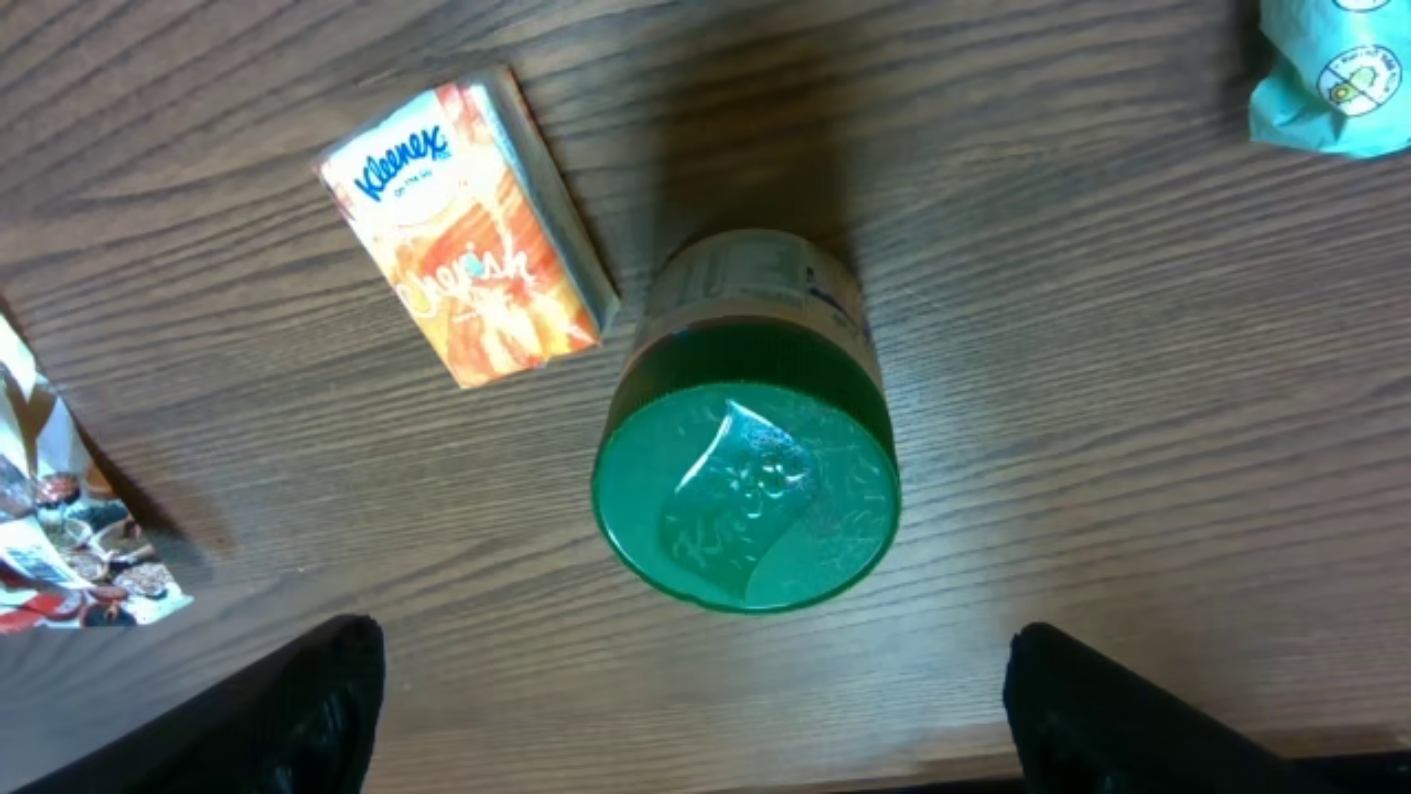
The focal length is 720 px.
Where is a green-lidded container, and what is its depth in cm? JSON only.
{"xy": [746, 486], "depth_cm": 14.8}
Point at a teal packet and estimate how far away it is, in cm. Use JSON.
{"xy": [1330, 102], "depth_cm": 14.5}
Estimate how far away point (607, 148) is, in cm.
19.7
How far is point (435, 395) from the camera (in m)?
0.249
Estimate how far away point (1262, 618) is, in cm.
26.8
